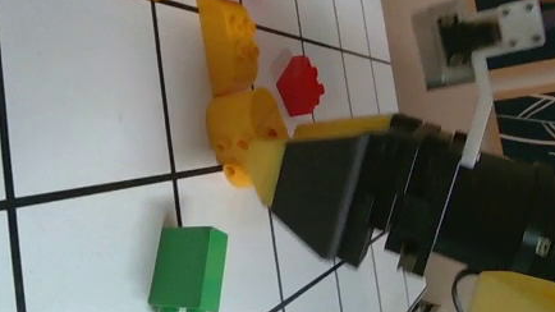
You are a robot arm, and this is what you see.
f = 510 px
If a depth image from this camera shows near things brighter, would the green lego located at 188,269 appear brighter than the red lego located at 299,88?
yes
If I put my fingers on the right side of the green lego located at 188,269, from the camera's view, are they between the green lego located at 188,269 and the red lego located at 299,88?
yes
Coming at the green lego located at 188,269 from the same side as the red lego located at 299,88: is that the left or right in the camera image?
right
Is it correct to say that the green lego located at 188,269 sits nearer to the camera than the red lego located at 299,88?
yes
